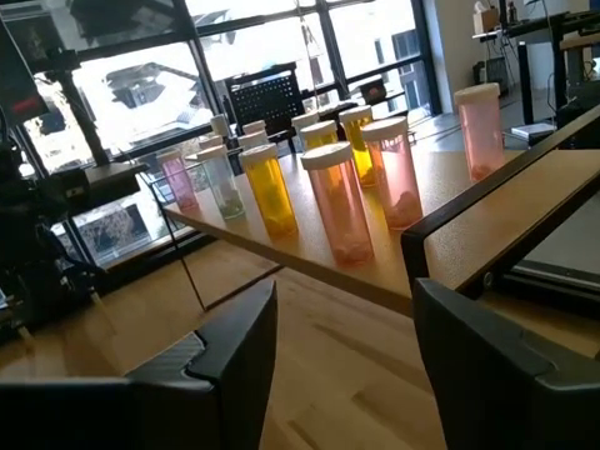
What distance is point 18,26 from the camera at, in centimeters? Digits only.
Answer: 318.3
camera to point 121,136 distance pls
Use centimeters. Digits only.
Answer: 357.6
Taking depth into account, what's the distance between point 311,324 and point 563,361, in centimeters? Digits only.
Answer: 38.1
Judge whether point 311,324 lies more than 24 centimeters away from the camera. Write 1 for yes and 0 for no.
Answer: 1
